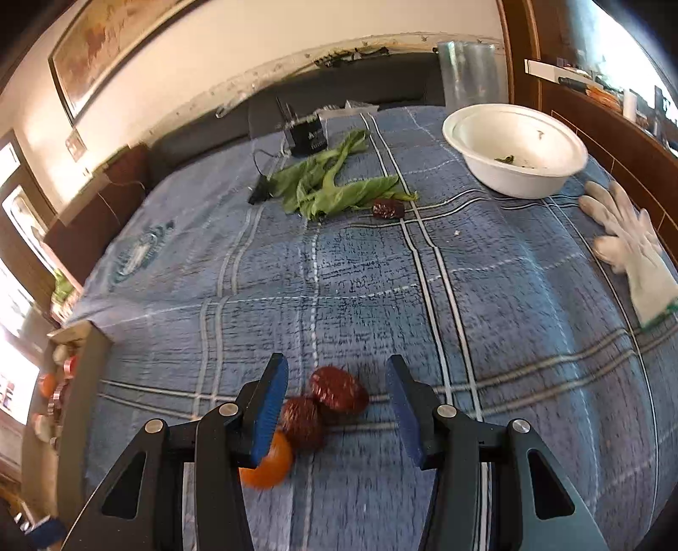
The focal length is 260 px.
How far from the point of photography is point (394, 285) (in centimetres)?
16.5

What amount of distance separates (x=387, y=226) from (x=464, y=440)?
0.173m

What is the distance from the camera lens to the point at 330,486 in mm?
103

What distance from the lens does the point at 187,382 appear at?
0.524ft

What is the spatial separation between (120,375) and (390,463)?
9.82 inches

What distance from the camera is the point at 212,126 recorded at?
1.039 metres

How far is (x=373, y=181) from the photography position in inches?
8.78

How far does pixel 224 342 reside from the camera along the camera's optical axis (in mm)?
169

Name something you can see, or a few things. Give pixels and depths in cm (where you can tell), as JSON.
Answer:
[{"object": "white bowl", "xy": [515, 148], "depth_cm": 20.6}, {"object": "small black box", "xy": [307, 134], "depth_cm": 32.5}, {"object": "orange", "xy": [271, 464], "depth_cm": 9.7}, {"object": "clear jar", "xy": [473, 72]}, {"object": "white glove", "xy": [632, 242]}]

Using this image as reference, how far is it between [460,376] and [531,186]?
17.1cm

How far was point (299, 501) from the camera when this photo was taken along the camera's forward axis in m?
0.100

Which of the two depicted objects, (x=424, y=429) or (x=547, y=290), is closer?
(x=424, y=429)

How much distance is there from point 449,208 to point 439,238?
40 mm

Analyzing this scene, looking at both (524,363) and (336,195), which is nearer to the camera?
(524,363)

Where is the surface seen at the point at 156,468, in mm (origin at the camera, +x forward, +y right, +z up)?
(45, -47, -47)

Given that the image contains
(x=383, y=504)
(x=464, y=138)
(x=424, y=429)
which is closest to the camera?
(x=424, y=429)

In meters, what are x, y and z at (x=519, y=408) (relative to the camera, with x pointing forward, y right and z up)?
(0.098, 0.094, -0.059)

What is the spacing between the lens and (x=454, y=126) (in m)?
0.204
